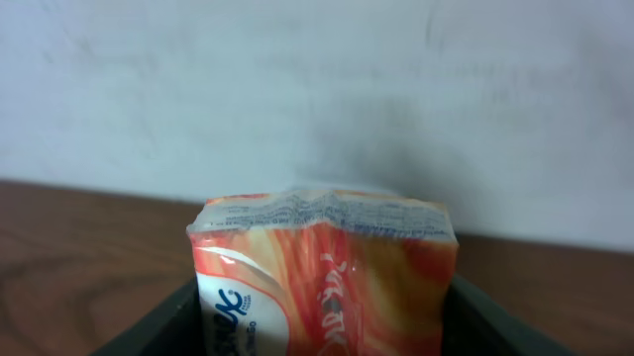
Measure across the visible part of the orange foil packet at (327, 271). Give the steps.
Physical span ≈ 6.0 cm
Edges: (196, 273), (453, 271)
Apparent span = sqrt((453 - 196)^2 + (273 - 271)^2) = 257 px
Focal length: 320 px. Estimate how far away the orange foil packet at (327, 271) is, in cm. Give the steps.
Distance = focal length * physical span / apparent span = 320 * 6.0 / 257 = 7.5 cm
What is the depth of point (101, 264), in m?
0.271
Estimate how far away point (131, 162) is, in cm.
27.7
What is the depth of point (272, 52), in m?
0.177
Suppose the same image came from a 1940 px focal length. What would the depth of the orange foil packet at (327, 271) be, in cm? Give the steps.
Distance = focal length * physical span / apparent span = 1940 * 6.0 / 257 = 45.3 cm
